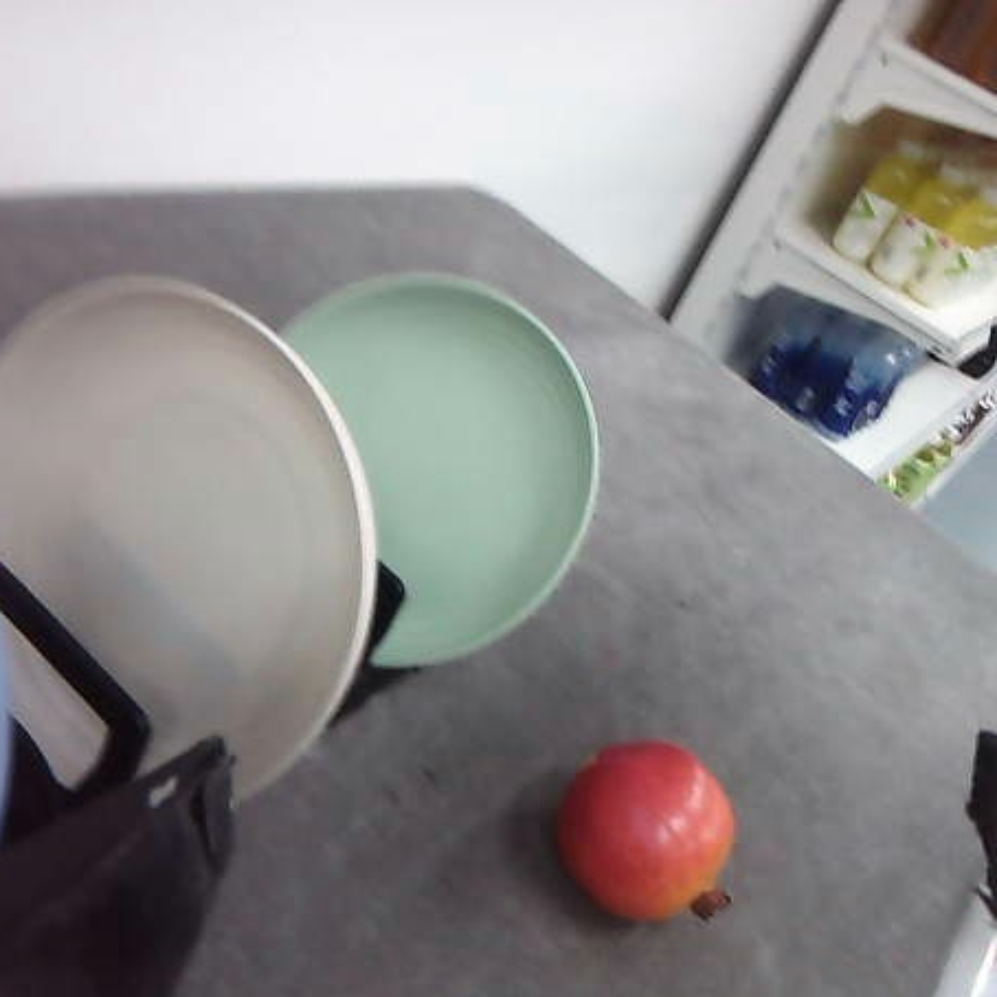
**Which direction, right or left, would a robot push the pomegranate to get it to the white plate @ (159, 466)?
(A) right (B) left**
B

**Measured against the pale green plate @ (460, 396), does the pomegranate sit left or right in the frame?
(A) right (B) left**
A

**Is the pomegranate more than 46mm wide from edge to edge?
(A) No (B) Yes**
B

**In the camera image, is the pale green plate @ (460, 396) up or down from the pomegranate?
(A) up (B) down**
A

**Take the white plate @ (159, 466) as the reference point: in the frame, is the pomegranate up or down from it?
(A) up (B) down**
B

